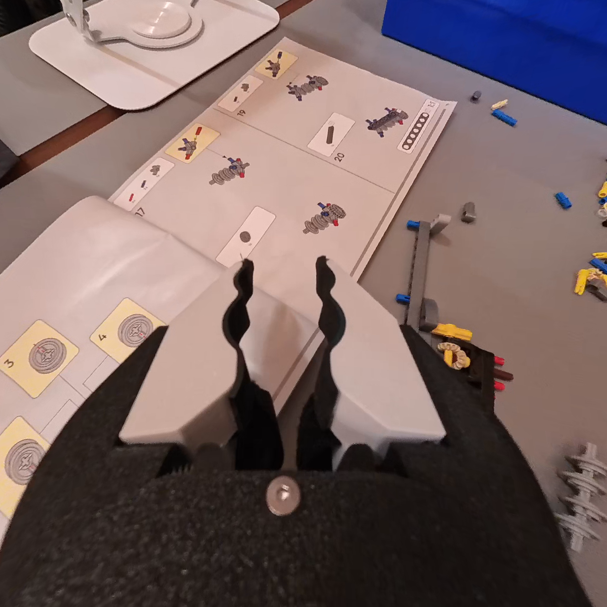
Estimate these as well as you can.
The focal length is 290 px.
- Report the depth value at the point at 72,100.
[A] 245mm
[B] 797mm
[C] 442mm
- [A] 245mm
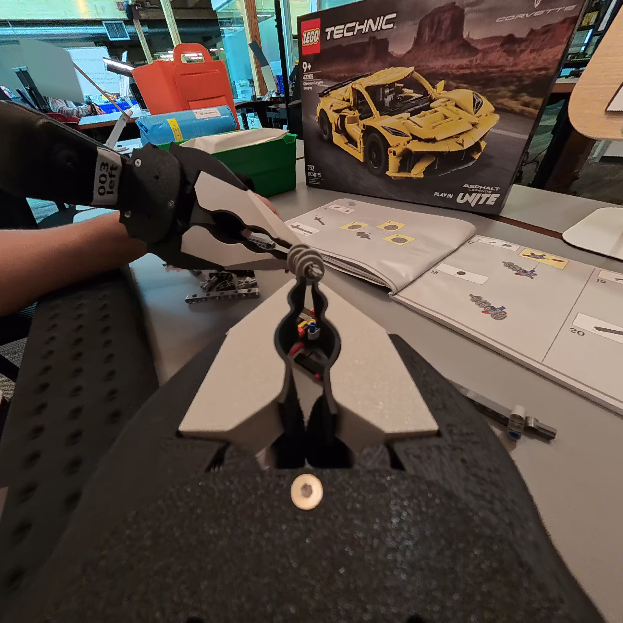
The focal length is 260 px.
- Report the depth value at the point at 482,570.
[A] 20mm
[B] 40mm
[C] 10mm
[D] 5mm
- [B] 40mm
